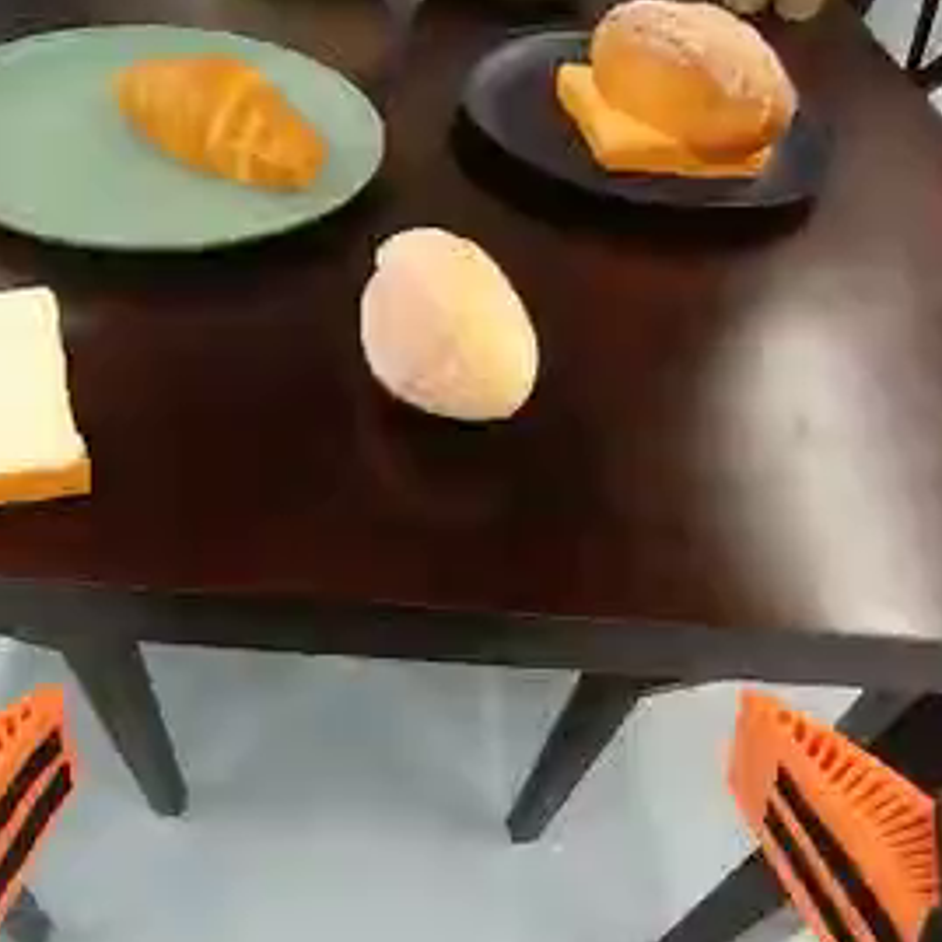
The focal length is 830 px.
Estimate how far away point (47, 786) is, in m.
0.17
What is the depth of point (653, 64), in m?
0.49
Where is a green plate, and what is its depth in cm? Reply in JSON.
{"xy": [26, 138], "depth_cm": 46.2}
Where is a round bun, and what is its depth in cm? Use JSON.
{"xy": [688, 68], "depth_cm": 47.1}
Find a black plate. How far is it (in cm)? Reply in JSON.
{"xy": [516, 110], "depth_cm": 53.9}
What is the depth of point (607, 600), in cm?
30.8
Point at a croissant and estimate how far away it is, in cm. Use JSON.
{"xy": [204, 110], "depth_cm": 44.3}
